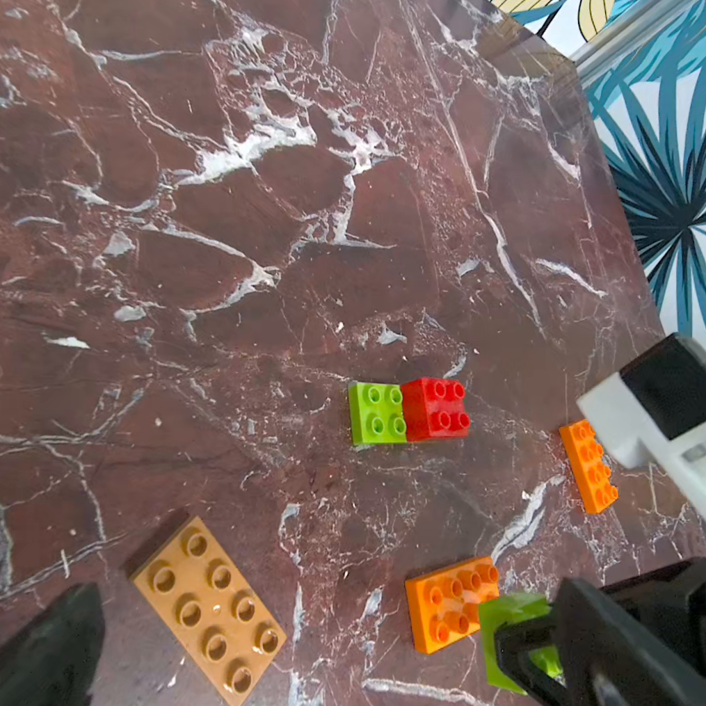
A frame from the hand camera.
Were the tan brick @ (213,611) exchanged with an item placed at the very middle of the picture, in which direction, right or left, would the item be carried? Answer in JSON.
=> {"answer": "left"}
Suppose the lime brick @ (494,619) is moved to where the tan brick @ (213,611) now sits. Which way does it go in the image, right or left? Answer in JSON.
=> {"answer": "left"}
